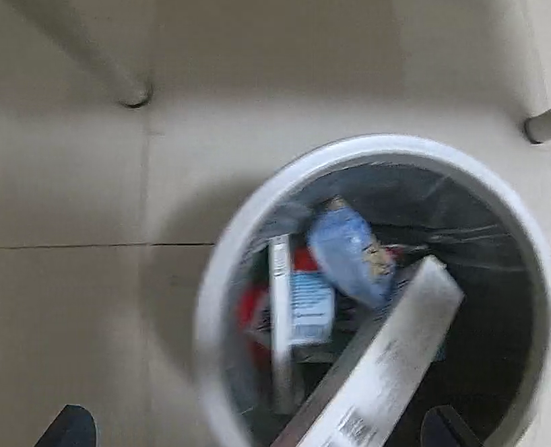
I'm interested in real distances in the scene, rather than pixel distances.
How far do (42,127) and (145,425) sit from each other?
1.211 feet

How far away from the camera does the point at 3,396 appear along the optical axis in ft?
1.277

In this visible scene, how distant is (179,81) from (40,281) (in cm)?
27.2

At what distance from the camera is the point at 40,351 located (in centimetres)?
40.0

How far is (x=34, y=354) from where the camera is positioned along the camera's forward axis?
1.308 ft

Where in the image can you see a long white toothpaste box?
(364, 392)

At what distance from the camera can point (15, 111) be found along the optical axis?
0.426 metres

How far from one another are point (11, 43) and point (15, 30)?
19 mm

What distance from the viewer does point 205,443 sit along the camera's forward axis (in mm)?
408

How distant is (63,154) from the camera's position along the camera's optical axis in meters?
0.425

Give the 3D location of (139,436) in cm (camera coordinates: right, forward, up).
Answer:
(-15.4, 40.1, -23.6)

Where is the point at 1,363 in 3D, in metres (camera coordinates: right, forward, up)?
(-0.328, 0.393, -0.156)

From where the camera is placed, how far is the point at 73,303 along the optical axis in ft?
1.342

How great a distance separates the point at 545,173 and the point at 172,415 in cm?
55.0

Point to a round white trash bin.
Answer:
[213,318]

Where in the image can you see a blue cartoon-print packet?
(351, 251)

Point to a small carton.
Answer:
(310, 305)

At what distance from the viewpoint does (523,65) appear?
47.0cm
